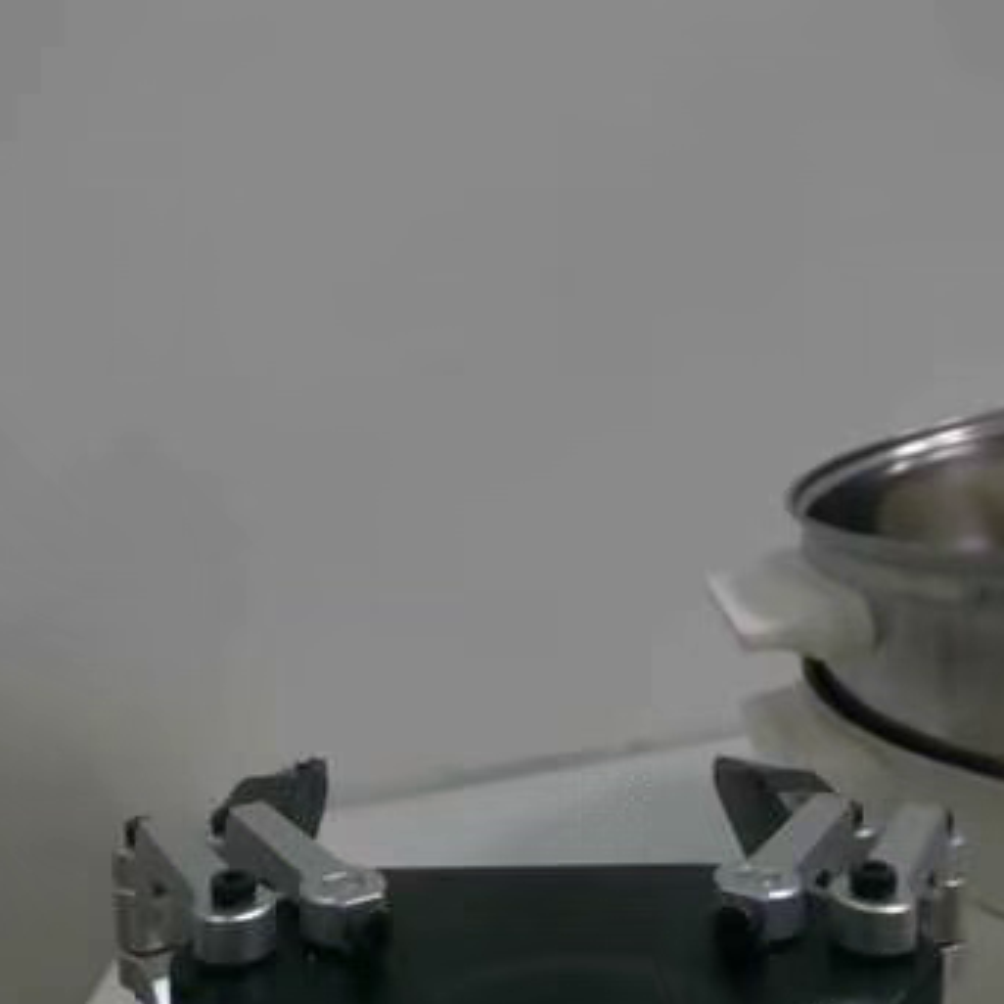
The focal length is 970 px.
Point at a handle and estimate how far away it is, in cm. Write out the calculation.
Pixel: (794, 612)
Endpoints: (735, 630), (852, 591)
Size in the image = sqrt((852 - 735)**2 + (630 - 591)**2) = 123 px
True size ~ 4.2 cm
Distance from the camera = focal length * true size / size in the image = 970 * 4.2 / 123 = 33.1 cm
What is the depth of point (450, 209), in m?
0.638
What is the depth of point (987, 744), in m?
0.298
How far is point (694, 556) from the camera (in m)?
0.681
